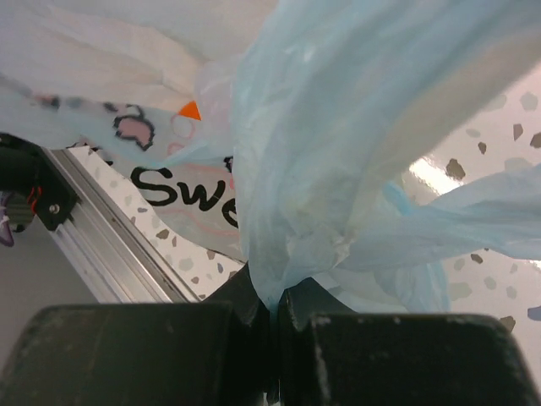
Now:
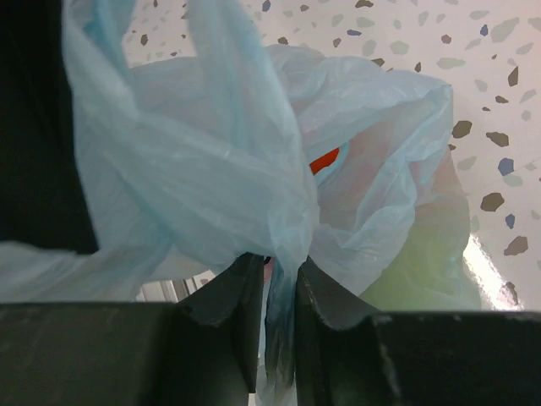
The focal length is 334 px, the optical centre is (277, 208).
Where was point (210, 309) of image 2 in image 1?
on the gripper
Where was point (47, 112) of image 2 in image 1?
out of view
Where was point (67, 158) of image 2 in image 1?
moved
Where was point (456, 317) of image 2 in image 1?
on the gripper
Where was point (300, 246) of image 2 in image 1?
moved
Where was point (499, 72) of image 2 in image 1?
out of view
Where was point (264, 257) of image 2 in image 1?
moved
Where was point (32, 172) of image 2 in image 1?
moved
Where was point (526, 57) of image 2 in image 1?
out of view
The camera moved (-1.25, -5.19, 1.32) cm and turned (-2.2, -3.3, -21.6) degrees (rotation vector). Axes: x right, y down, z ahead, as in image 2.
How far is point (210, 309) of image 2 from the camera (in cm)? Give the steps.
Same point in image 1: it moves with the camera, so can't triangulate
Depth ≈ 7.4 cm
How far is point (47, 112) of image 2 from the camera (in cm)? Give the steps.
Same point in image 1: out of view, so can't triangulate
Depth ≈ 8.5 cm
